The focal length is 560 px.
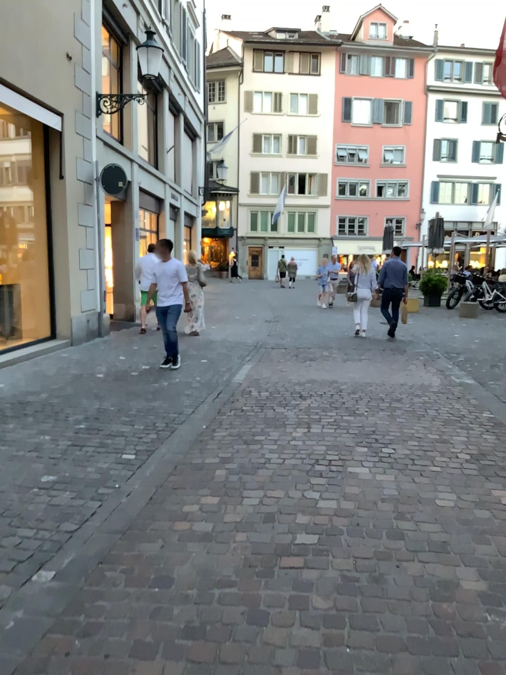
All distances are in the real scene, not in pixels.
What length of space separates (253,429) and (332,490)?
139 cm

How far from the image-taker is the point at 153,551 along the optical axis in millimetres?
2686

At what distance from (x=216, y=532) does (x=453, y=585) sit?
114 centimetres

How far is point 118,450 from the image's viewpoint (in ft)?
13.6

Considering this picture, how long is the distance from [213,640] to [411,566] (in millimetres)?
976

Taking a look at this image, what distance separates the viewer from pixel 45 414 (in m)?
4.97

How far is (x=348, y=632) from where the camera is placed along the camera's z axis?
6.74 feet

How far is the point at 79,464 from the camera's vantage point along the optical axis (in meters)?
3.85

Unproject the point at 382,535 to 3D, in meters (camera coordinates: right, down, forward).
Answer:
(0.65, 1.02, 2.81)

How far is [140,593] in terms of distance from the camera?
2332mm

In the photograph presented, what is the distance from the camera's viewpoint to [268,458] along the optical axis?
3965 mm

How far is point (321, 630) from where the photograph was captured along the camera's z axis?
2.07 meters

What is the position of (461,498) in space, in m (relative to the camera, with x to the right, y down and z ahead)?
(1.21, 0.97, 3.26)

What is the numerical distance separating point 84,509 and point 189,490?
62 centimetres

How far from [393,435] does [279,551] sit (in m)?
2.09

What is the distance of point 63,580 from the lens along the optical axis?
2457 mm

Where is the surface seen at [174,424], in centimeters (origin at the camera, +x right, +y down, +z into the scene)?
(-67, 81, 483)
